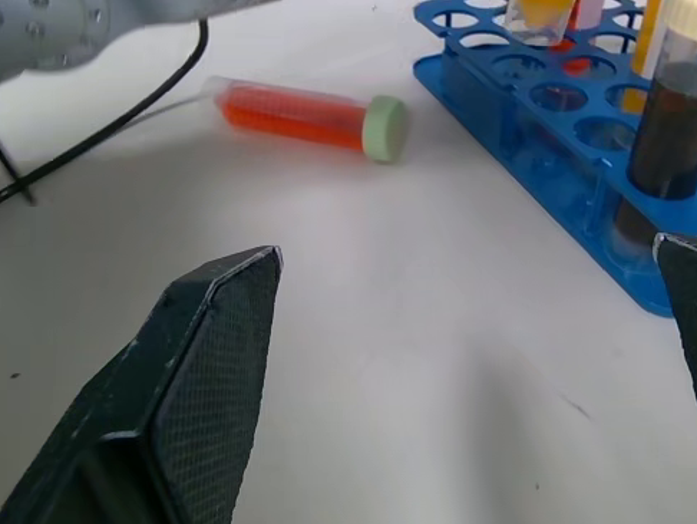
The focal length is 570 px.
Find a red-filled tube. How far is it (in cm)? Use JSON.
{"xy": [307, 117], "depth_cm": 29.2}
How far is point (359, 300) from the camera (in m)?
0.223
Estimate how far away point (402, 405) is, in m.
0.188
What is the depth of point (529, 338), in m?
0.209
